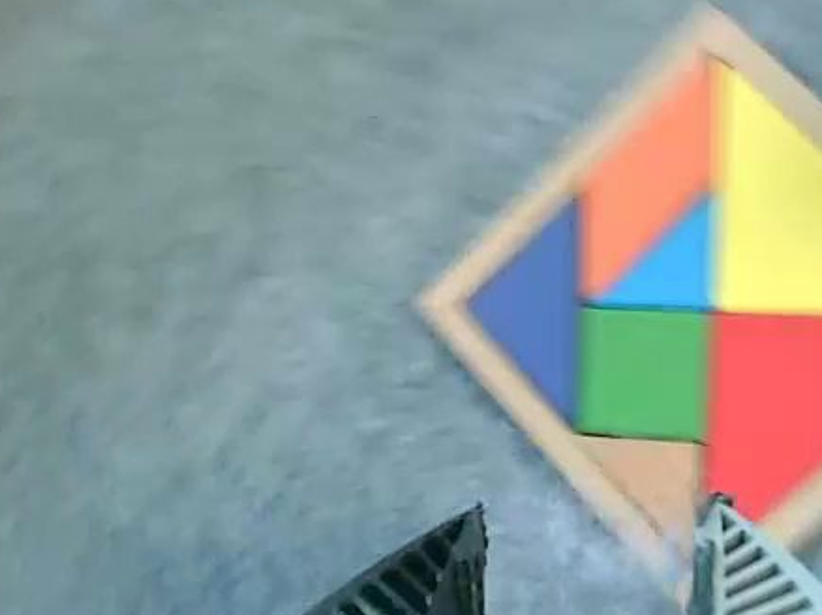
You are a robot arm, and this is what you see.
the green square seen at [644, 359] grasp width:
3.4 centimeters
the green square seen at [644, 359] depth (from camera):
23.7 centimeters
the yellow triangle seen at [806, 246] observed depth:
22.8 centimeters
